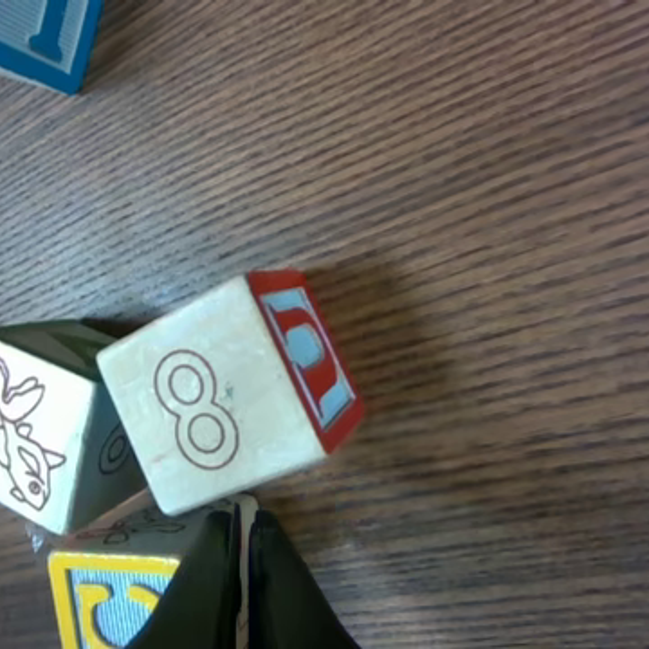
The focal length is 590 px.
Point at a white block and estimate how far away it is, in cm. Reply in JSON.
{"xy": [226, 379], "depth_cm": 8.7}
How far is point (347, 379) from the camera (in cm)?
10.5
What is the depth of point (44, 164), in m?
0.135
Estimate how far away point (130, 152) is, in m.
0.125
